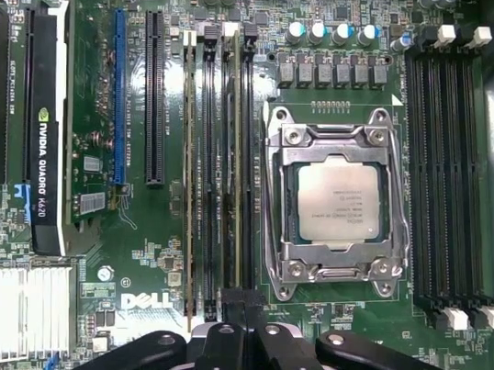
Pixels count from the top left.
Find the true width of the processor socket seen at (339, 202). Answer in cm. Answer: 4.4
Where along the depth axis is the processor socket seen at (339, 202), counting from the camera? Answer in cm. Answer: 18.9
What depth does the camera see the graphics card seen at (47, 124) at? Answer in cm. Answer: 12.1
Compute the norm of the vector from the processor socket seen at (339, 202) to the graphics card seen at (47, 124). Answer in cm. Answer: 14.2
